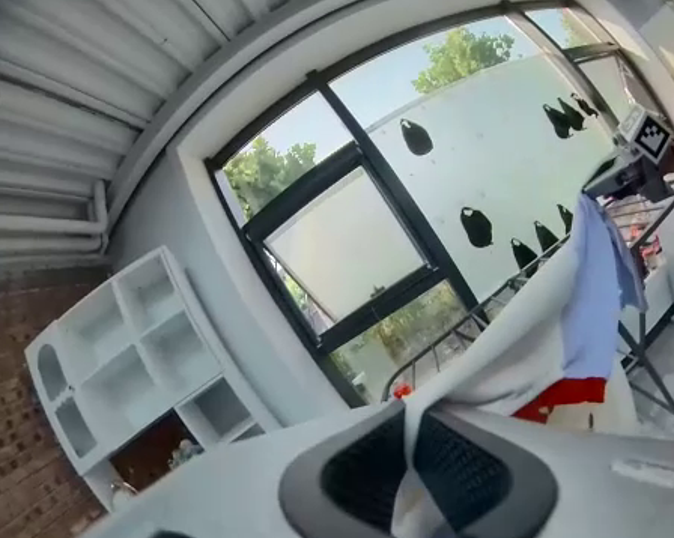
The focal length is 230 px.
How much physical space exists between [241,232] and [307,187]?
20.02 inches

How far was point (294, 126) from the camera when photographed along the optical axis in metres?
1.485

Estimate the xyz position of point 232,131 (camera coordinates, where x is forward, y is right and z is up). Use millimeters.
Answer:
(1512, -774, 961)

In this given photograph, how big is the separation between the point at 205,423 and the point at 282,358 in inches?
19.97

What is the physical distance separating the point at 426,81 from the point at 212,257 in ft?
5.492

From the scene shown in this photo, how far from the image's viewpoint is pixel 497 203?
1087mm

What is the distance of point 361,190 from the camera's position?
54.86 inches

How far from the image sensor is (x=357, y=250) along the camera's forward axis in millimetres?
1446

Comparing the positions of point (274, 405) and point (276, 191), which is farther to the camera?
point (276, 191)

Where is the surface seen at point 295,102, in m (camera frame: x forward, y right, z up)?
(1.439, -0.336, 1.133)

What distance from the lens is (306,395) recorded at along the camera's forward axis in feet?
3.564

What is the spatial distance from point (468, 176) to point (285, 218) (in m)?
1.143

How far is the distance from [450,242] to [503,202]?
0.414 metres

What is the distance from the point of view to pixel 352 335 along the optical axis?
1.299 m

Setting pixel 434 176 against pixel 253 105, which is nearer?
pixel 434 176

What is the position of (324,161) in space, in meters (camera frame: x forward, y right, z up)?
(1.333, -0.095, 0.638)

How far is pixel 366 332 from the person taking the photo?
1379 millimetres

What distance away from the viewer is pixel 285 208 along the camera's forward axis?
55.82 inches

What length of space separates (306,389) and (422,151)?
148.4cm

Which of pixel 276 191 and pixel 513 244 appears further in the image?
pixel 276 191

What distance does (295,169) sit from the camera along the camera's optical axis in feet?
4.867
